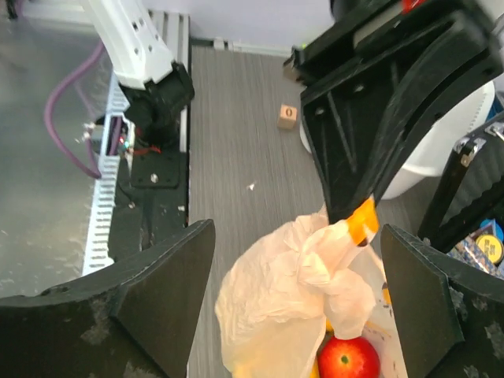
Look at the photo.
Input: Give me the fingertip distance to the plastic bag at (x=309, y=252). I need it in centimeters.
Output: 2.3cm.
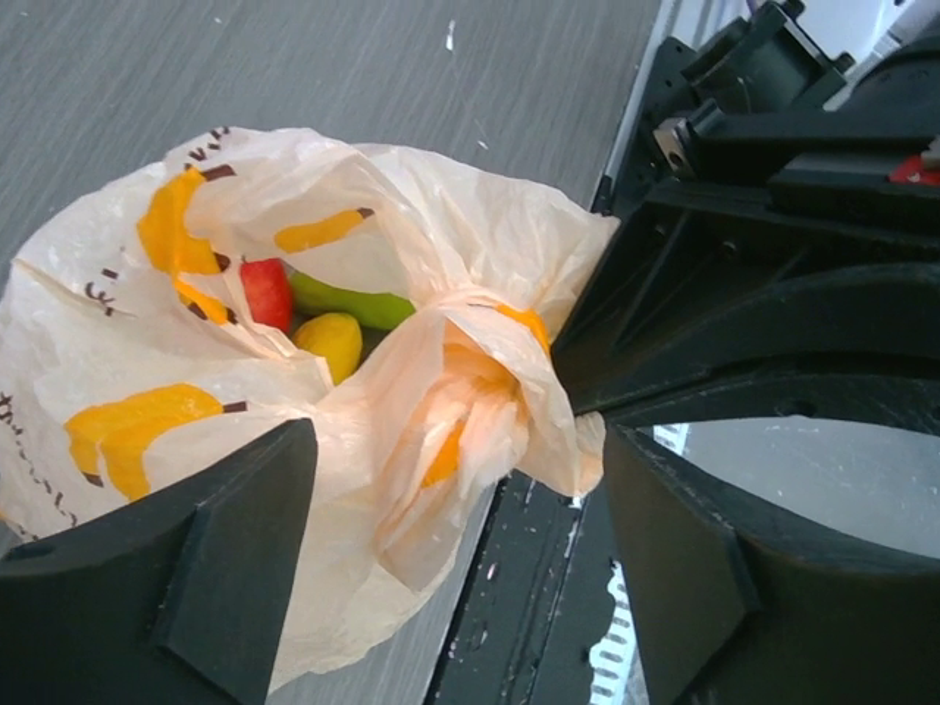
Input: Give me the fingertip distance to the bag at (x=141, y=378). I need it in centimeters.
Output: 9.2cm.
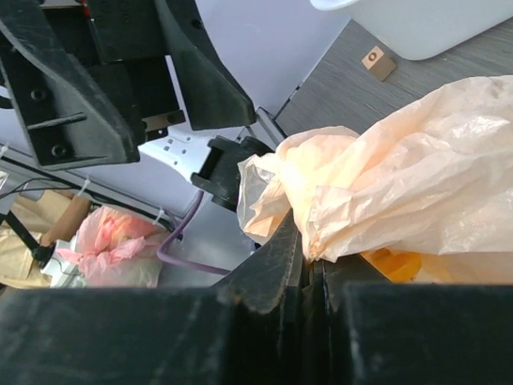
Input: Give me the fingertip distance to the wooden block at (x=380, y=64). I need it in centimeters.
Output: 43.2cm.
